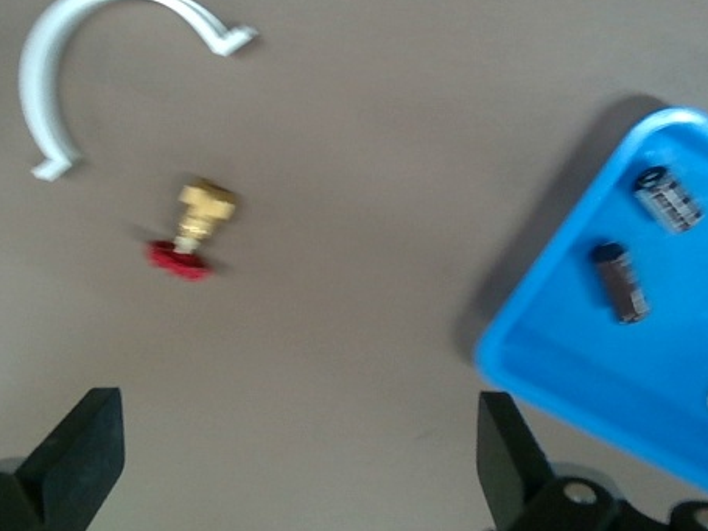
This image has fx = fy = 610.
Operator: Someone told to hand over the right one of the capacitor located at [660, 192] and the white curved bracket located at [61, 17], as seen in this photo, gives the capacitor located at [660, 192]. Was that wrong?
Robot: No
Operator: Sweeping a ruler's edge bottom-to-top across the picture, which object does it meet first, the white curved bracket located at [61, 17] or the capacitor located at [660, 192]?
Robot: The capacitor
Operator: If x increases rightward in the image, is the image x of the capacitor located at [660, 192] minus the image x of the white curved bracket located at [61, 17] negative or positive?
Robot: Positive
